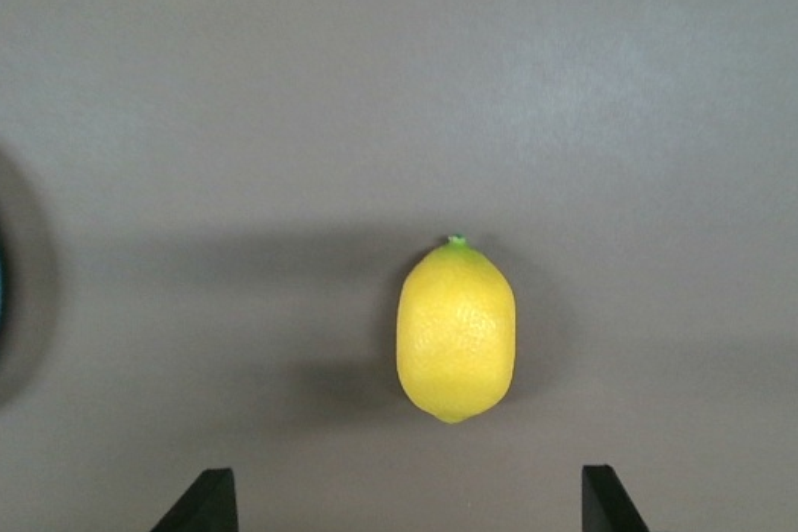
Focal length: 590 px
Will the fingertips stop short of the lemon seen at (456, 307) if the gripper is pushed forward 6 cm? Answer yes or no. yes
Could you check whether the lemon seen at (456, 307) is right or left of the gripper in this image? right
